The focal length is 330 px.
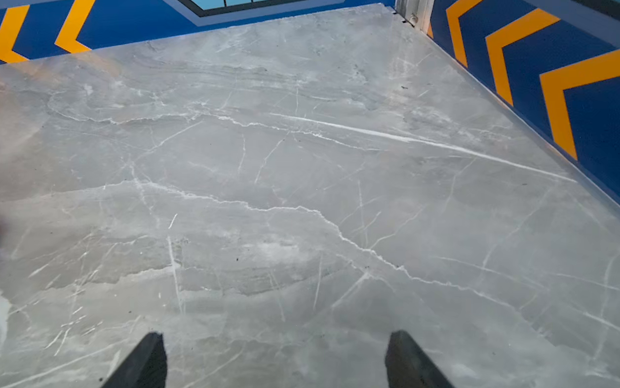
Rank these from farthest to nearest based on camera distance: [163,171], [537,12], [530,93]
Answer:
[530,93]
[537,12]
[163,171]

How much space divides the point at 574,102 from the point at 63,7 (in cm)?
57.1

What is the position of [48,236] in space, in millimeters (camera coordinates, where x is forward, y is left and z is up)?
(219, 182, -27)

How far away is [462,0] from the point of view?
410mm

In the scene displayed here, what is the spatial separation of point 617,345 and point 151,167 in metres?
0.299

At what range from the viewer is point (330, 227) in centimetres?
22.3

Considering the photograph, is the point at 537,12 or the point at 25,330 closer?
the point at 25,330

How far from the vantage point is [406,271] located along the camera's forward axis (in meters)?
0.204

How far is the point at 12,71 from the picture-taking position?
0.365m

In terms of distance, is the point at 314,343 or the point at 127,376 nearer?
the point at 127,376

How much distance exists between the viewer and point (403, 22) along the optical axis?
41.4 cm

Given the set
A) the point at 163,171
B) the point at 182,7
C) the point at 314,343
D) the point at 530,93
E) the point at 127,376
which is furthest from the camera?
the point at 182,7

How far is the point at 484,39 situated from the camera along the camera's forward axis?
0.392m

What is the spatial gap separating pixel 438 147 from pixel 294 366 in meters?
0.185

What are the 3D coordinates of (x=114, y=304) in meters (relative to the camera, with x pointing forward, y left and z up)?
(0.190, 0.114, -0.059)

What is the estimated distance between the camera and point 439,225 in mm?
223

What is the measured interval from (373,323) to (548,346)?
82 mm

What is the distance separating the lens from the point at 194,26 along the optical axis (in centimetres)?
43.9

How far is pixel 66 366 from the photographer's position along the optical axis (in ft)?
0.557

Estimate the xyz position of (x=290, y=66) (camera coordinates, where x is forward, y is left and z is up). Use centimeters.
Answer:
(35.5, 2.2, 13.2)

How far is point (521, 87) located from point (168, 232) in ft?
1.213

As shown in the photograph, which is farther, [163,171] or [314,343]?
[163,171]

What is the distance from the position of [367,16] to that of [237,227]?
34.1 centimetres
